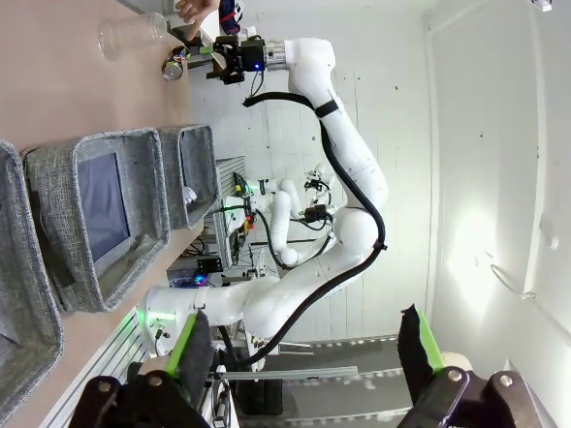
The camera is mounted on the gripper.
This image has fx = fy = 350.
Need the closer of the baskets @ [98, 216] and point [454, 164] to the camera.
the baskets @ [98, 216]
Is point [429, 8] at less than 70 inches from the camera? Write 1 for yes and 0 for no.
0
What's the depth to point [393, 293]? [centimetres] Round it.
390 centimetres
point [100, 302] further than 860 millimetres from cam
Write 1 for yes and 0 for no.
0
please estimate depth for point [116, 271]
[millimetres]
514 millimetres
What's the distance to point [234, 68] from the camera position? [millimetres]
843 millimetres
